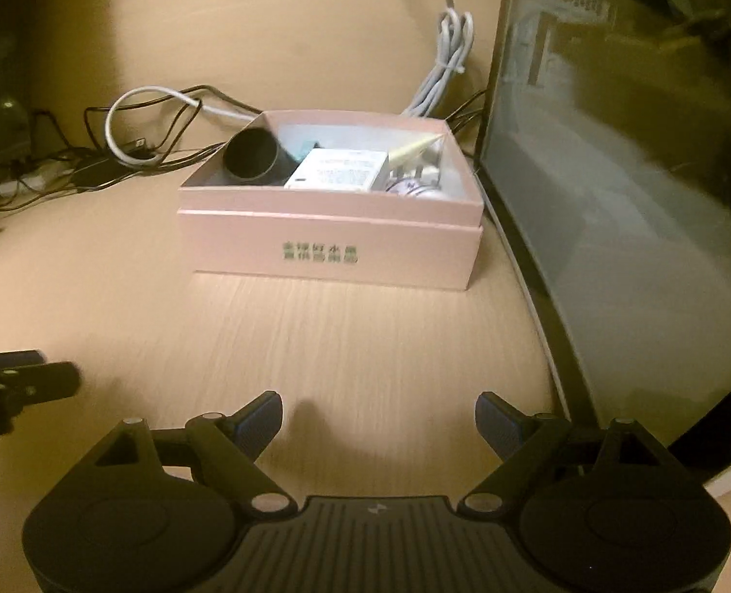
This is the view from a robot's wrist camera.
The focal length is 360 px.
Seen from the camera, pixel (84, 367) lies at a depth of 17.5 cm.
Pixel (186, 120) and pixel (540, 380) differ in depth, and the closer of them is pixel (540, 380).
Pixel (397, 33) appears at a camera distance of 33.7 cm.
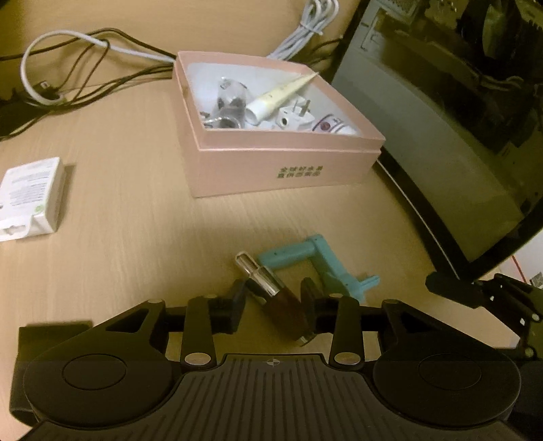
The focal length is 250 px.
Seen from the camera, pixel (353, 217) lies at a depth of 25.7 cm.
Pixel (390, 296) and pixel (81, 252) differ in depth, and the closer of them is pixel (81, 252).
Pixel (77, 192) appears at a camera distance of 17.7 cm.
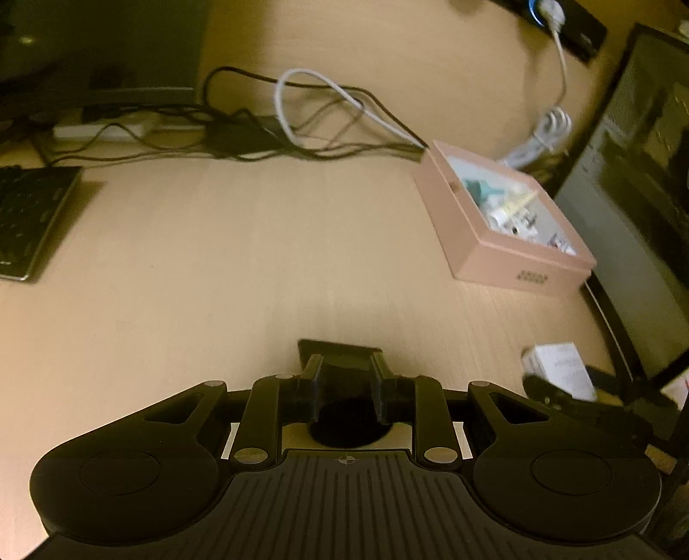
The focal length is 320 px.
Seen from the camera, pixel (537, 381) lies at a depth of 23.0 cm.
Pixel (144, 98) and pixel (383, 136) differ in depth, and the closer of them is pixel (144, 98).
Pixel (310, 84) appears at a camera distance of 37.7 cm.
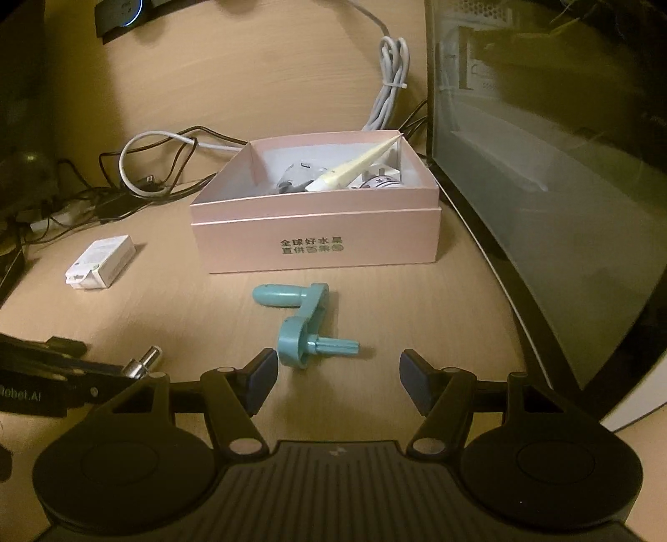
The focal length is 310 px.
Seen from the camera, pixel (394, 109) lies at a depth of 38.1 cm.
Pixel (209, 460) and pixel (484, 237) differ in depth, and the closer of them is pixel (209, 460).
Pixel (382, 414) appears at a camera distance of 15.1 cm.
